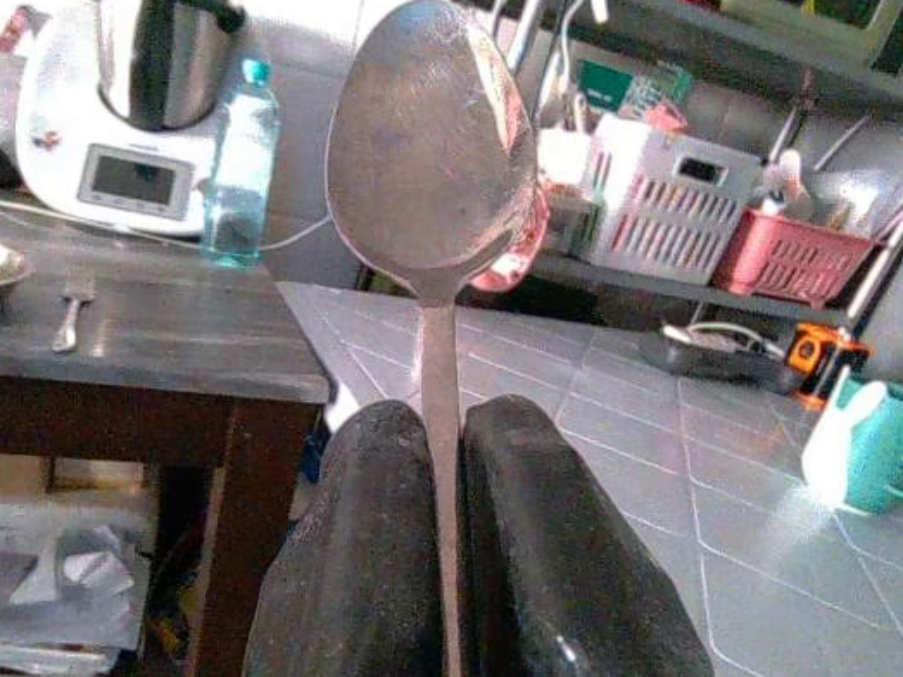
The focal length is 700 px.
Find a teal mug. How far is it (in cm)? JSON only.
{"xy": [874, 448], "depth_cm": 53.2}
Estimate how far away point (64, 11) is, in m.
0.896
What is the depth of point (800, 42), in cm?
97.6
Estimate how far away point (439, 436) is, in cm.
9.7
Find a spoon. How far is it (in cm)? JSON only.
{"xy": [432, 135], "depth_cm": 12.9}
